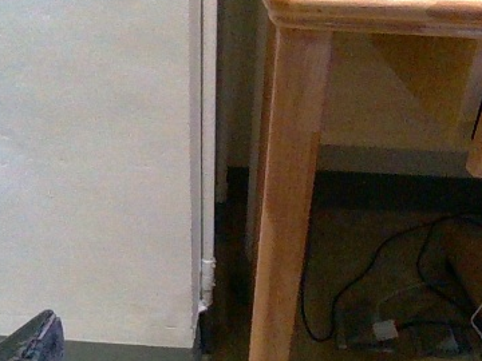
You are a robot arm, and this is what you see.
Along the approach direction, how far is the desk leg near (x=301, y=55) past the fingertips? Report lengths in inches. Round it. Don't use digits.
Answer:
Eleven inches
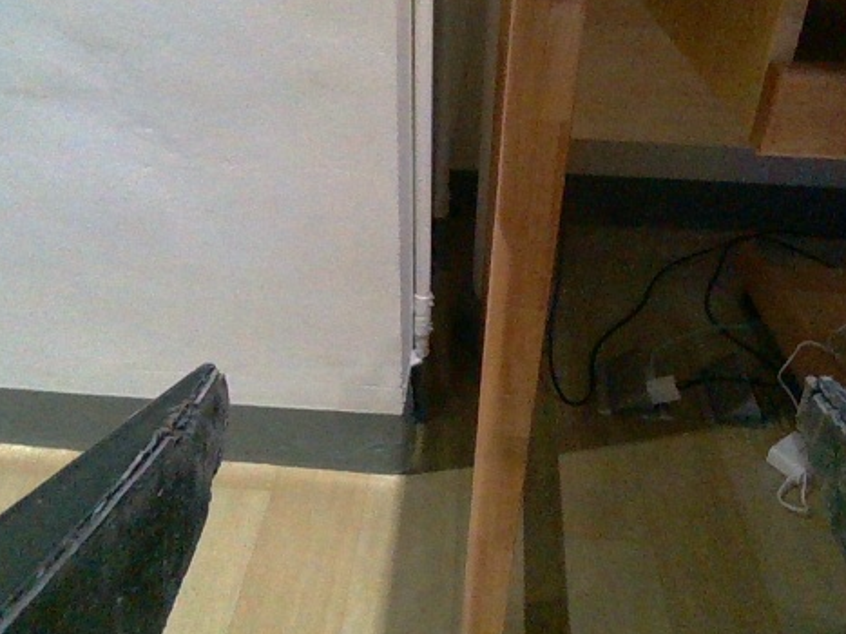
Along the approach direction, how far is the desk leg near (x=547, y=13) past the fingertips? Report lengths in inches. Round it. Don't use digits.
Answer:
Eleven inches
